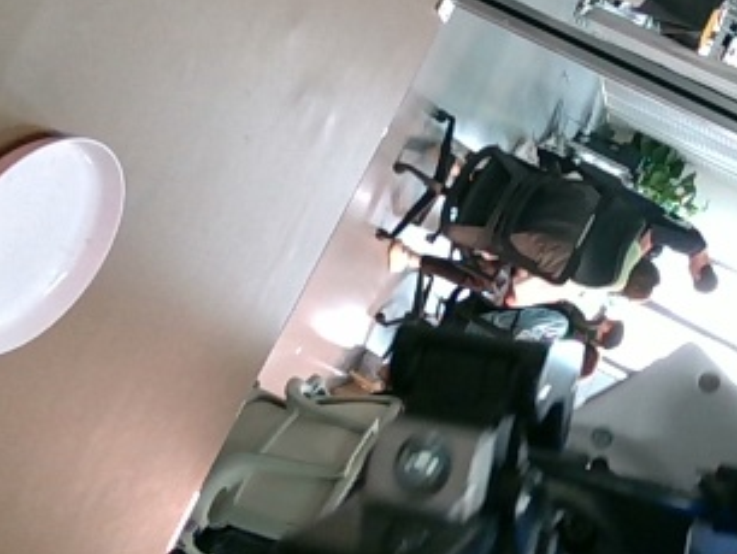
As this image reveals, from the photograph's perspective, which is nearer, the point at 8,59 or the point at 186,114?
the point at 8,59

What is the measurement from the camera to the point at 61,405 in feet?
3.207

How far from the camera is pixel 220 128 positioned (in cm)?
98.5

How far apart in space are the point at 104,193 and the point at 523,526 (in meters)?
0.729

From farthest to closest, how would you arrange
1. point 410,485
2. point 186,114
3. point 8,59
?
point 186,114
point 8,59
point 410,485

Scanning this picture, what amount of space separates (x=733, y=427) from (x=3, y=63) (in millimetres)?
581

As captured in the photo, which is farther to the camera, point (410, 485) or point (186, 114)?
point (186, 114)

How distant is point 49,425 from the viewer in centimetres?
97.2

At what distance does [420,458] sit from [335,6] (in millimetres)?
1008

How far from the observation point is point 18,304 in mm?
810

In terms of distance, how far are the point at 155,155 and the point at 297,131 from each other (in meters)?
0.297

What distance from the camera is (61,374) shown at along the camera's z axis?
0.947 meters

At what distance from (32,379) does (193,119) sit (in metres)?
0.281

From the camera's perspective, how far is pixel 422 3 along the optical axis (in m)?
1.334

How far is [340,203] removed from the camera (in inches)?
56.97

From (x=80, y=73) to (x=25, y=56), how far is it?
0.067 meters

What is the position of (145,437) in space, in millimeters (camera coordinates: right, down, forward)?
(-267, 194, 1203)

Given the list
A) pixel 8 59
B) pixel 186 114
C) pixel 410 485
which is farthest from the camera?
pixel 186 114

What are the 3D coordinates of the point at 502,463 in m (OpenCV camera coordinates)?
(0.021, 0.029, 0.144)

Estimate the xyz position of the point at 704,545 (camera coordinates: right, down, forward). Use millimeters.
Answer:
(75, 60, 203)

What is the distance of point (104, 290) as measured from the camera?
3.078 feet

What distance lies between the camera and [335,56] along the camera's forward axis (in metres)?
1.161
